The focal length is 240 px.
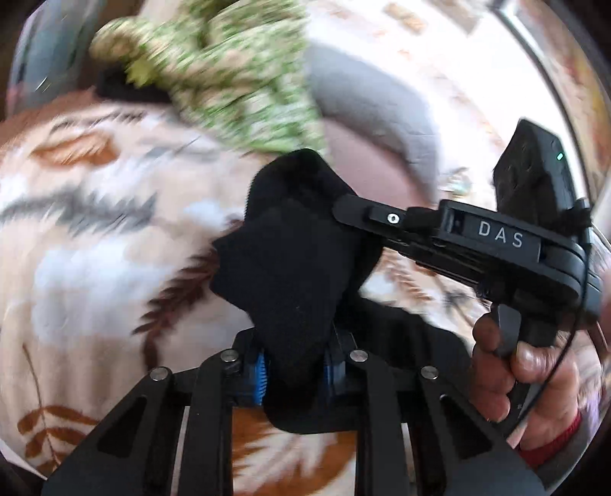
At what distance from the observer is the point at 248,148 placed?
42.3cm

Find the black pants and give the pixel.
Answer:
(290, 260)

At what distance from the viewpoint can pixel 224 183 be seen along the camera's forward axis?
0.29 metres

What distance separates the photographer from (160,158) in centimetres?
25.4

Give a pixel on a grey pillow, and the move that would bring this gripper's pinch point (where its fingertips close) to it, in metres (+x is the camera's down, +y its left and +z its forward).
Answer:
(382, 115), offset (-0.384, -0.231, 0.378)

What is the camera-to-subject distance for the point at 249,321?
0.608 ft

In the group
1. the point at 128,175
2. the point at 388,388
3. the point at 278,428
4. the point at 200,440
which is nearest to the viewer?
the point at 200,440

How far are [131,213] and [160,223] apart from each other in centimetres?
3.4

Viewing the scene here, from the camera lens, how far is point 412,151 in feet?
1.83

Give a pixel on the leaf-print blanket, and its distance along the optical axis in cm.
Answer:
(96, 267), 13.1 cm

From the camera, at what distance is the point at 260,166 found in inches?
16.17

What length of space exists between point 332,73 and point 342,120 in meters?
0.14

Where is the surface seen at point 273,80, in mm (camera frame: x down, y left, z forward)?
(-381, 45, 429)

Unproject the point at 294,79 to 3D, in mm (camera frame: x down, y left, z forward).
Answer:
(-412, -2, 465)

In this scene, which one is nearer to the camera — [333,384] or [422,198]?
[333,384]

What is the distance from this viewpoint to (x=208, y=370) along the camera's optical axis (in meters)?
0.07

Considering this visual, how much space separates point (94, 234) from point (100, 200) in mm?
52

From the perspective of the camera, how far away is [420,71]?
631 millimetres

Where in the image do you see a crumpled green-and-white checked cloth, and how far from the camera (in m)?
(229, 76), 0.343 m

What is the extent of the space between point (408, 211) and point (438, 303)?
40.2 centimetres
